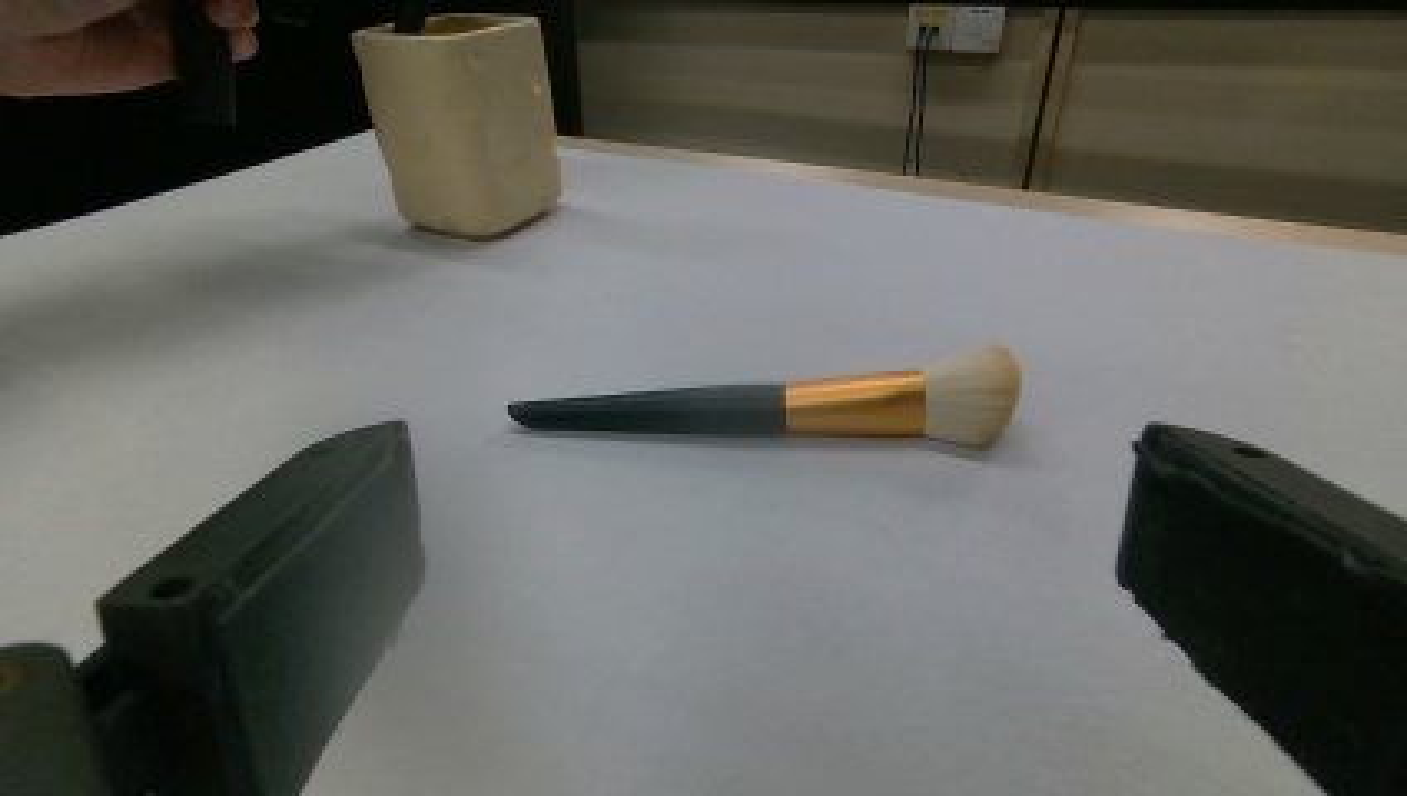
A gripper closing on the gold ferrule needs an opening of about 19 mm.
The real-world length of the gold ferrule comes to approximately 45 mm.
Of the makeup brush at <944, 402> and the cup, the camera is closer to the makeup brush.
